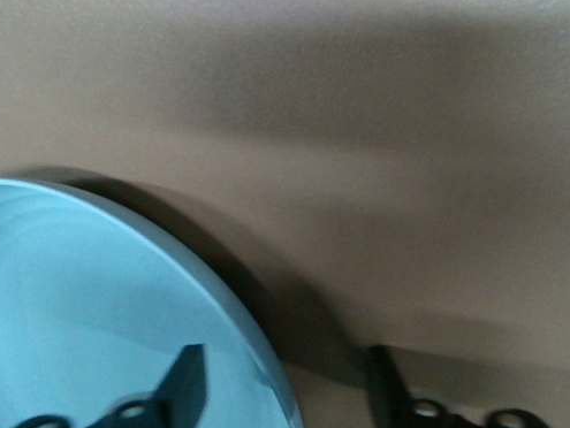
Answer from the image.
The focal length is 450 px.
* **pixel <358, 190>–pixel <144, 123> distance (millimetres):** 77
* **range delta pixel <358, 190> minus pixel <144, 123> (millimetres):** -21
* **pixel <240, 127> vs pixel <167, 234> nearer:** pixel <240, 127>
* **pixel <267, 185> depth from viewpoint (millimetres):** 145
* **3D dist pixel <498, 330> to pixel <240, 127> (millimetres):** 102
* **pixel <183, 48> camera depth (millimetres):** 140
